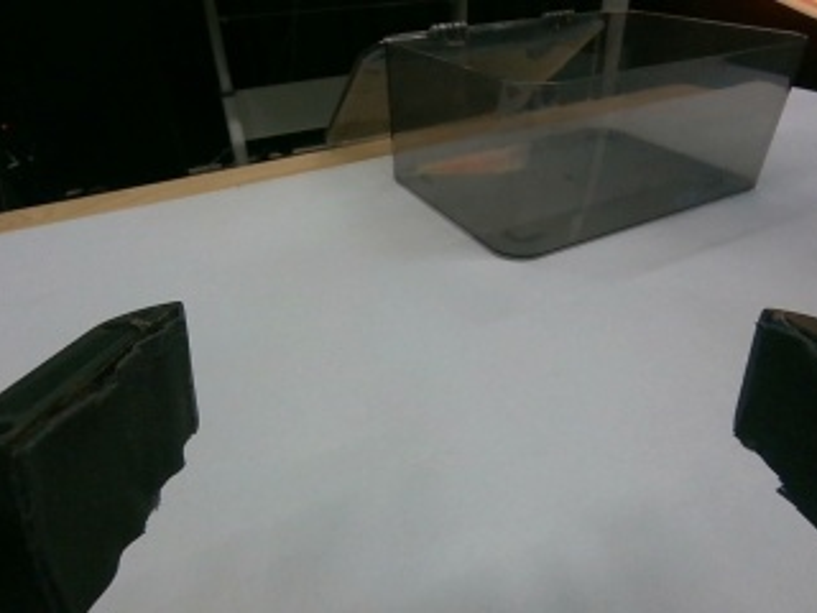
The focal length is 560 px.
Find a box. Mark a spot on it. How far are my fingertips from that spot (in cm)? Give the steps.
Where the fingertips would meet: at (460, 344), depth ≈ 11.4 cm
Box: at (588, 141), depth ≈ 29.5 cm
Ahead = object depth - fingertip depth = 29.5 - 11.4 = 18.1 cm
Right of the fingertips ≈ 8.4 cm
Down from the fingertips ≈ -9.6 cm
Straight-line distance = sqrt(ahead^2 + right^2 + down^2) = sqrt(18.1^2 + 8.4^2 + (-9.6)^2) = 22.1 cm
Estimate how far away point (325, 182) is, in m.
0.428
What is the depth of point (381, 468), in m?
0.204
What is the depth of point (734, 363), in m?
0.245
